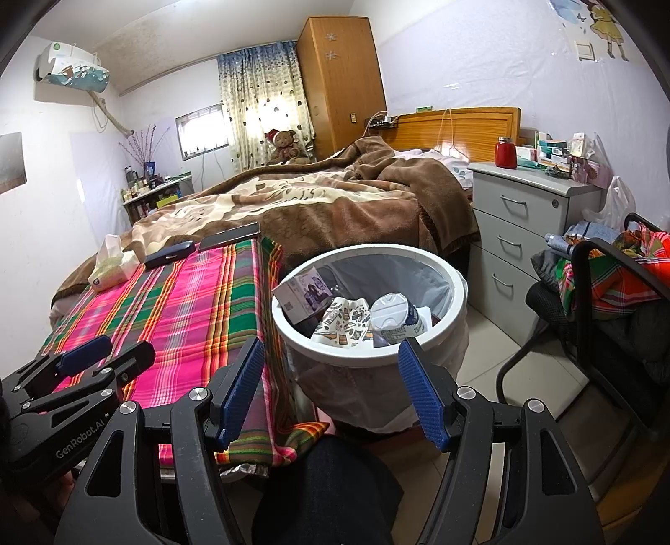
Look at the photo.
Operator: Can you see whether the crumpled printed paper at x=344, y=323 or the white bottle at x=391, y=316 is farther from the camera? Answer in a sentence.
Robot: Of the pair the crumpled printed paper at x=344, y=323 and the white bottle at x=391, y=316, the one farther out is the crumpled printed paper.
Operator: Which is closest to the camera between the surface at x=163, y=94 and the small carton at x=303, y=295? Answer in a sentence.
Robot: Of the surface at x=163, y=94 and the small carton at x=303, y=295, the lower depth value goes to the small carton at x=303, y=295.
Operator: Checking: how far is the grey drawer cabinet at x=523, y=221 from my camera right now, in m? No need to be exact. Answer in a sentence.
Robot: From where the picture was taken, the grey drawer cabinet at x=523, y=221 is about 0.60 m away.
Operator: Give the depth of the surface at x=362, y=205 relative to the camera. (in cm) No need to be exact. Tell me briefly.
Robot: The surface at x=362, y=205 is at a depth of 83 cm.
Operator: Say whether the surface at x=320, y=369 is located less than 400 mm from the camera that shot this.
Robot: yes
